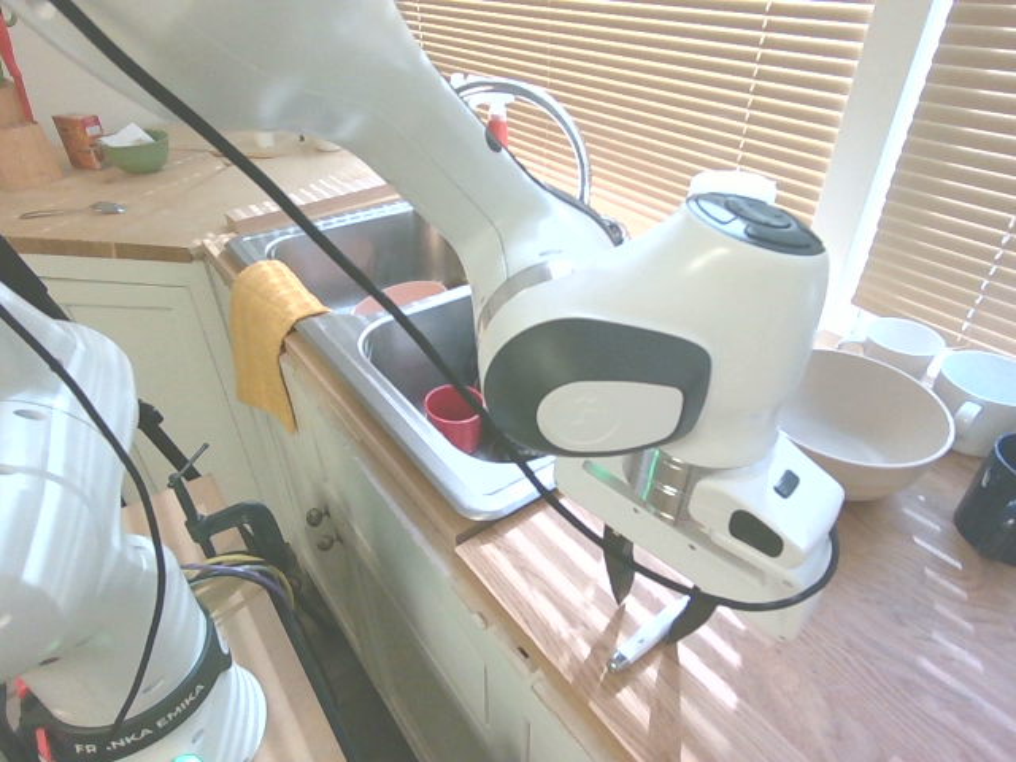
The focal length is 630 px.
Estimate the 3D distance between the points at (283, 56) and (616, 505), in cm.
34.4
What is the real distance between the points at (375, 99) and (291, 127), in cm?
4.9
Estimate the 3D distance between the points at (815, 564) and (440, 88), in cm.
33.1
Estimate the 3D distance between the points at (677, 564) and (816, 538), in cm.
10.9
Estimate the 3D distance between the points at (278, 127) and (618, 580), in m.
0.400
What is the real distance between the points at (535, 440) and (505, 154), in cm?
16.5
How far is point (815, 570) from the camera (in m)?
0.357
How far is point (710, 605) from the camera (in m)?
0.434
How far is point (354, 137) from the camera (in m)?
0.314
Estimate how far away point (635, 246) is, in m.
0.301
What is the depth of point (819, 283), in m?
0.291
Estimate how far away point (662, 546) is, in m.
0.431
